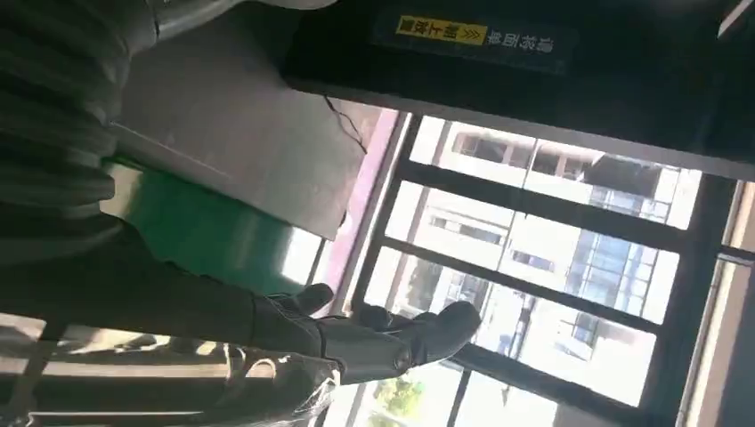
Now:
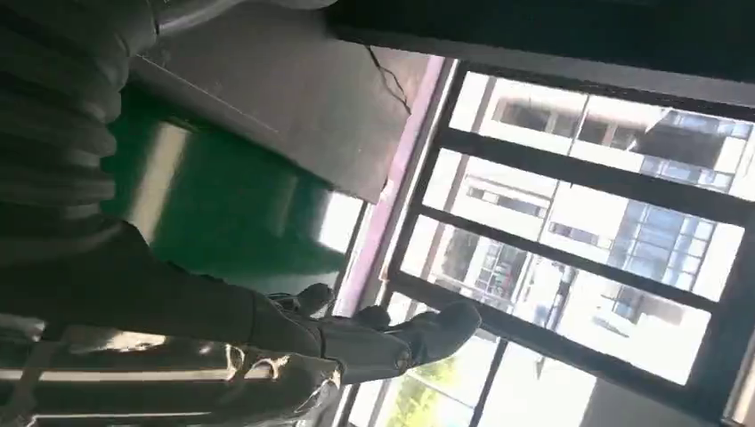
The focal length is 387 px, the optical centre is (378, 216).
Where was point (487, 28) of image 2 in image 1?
[429, 85]
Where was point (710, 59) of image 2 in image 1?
[617, 120]
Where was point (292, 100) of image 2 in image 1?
[246, 145]
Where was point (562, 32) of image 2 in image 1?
[494, 91]
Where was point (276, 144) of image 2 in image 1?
[229, 188]
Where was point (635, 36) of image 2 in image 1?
[555, 97]
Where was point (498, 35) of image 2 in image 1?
[438, 91]
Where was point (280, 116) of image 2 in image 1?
[233, 161]
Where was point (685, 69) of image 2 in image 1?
[598, 128]
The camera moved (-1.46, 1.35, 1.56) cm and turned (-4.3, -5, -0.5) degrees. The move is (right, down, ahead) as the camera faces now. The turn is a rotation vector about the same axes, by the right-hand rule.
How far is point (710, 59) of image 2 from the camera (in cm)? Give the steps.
Match in image 1: (617, 120)
Lens distortion: small
Corrected for the turn = (617, 120) rotated by (4.3, 5, 0.5) degrees = (674, 84)
Disparity in x = 674 - 710 = -36 px
Pixels from centre = 674 - 378 = 296 px
Depth = (focal length * move right - pixels from centre * move ahead) / disparity = (387 * (-1.46) - 296 * 1.56) / (-36) = (-565.02 - 461.76) / (-36) = -1026.78 / (-36) = 28.5 cm
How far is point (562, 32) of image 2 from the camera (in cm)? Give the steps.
Match in image 1: (494, 91)
Lens distortion: small
Corrected for the turn = (494, 91) rotated by (4.3, 5, 0.5) degrees = (537, 55)
Disparity in x = 537 - 562 = -25 px
Pixels from centre = 537 - 378 = 159 px
Depth = (focal length * move right - pixels from centre * move ahead) / disparity = (387 * (-1.46) - 159 * 1.56) / (-25) = (-565.02 - 248.04) / (-25) = -813.06 / (-25) = 32.5 cm
